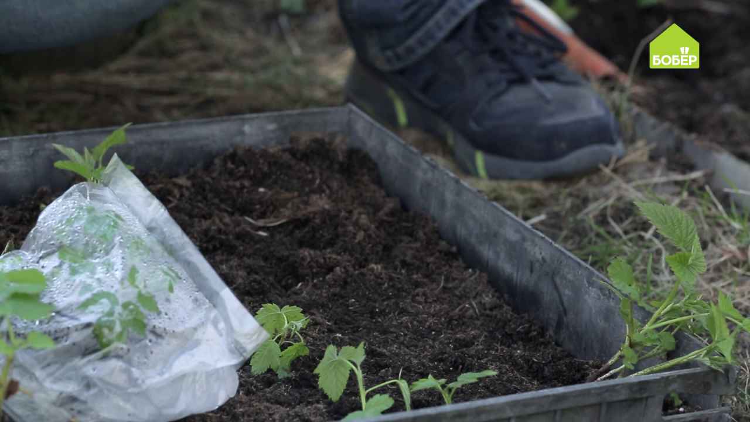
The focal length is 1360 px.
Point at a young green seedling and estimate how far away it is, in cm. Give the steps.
Pixel: (340, 378)
Opposite edges: (321, 360), (407, 410)
Size in the image = √((407 - 321)² + (410 - 360)²) = 99 px
Actual size ≈ 6.5 cm
Distance from the camera = focal length · actual size / size in the image = 1360 · 6.5 / 99 = 89.3 cm
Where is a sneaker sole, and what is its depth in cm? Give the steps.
Pixel: (462, 149)
Opposite edges: (345, 91), (608, 163)
Size in the image = √((608 - 345)² + (163 - 91)²) = 273 px
Actual size ≈ 27.7 cm
Distance from the camera = focal length · actual size / size in the image = 1360 · 27.7 / 273 = 138.0 cm
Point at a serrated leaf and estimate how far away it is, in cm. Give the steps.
Pixel: (671, 224)
Opposite edges: (636, 202), (699, 245)
Size in the image = √((699 - 636)² + (245 - 202)²) = 76 px
Actual size ≈ 5.2 cm
Distance from the camera = focal length · actual size / size in the image = 1360 · 5.2 / 76 = 93.1 cm
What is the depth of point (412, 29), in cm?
133.5
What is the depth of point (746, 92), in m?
1.572
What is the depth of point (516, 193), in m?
1.310
